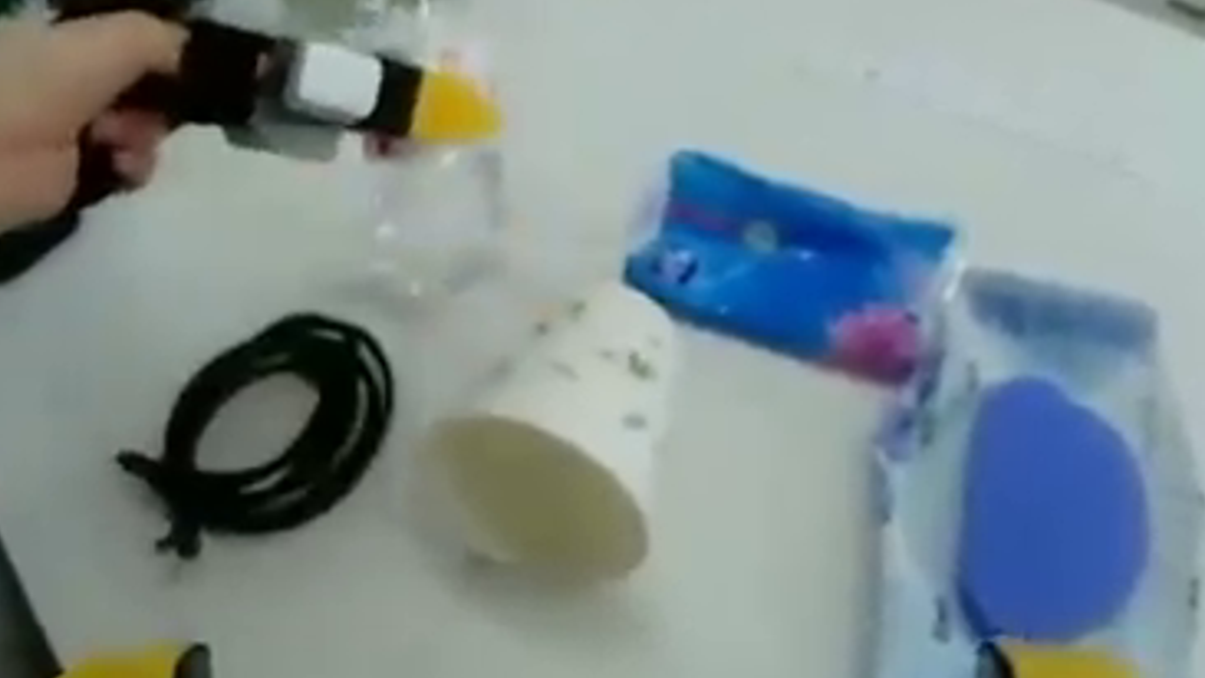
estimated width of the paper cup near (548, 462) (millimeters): 52
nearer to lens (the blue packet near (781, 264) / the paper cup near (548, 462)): paper cup
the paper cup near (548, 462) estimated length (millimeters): 78
